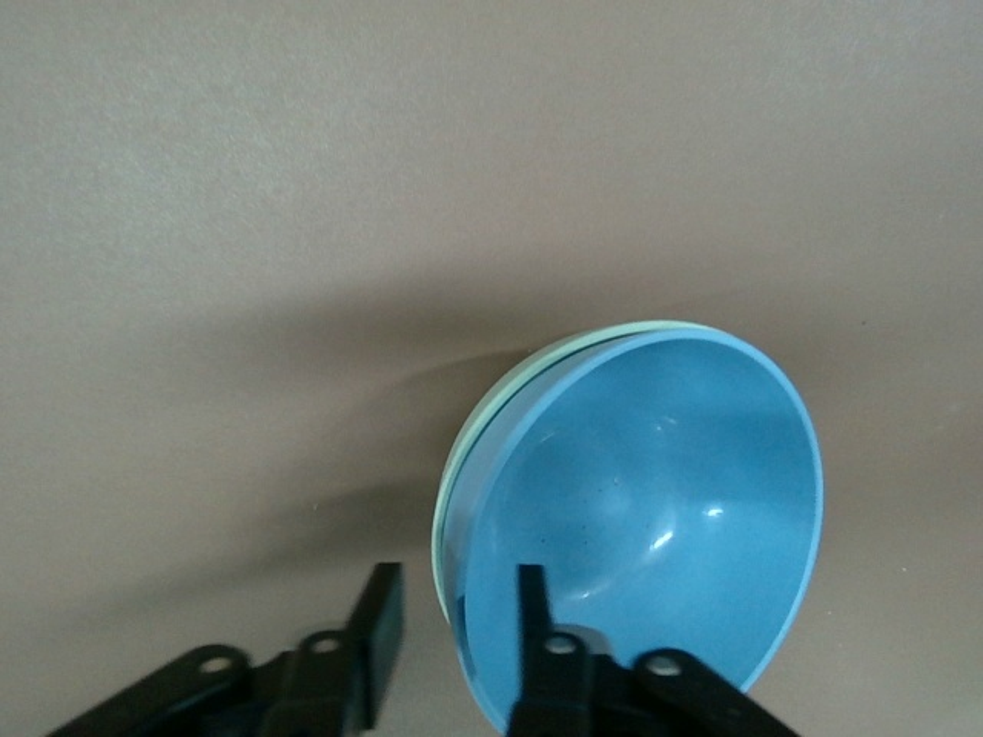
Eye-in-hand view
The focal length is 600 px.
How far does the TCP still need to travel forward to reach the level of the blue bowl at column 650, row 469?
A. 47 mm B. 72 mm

B. 72 mm

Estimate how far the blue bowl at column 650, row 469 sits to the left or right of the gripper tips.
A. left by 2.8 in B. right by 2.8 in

B. right by 2.8 in

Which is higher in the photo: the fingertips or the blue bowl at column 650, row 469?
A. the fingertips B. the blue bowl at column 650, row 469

B. the blue bowl at column 650, row 469

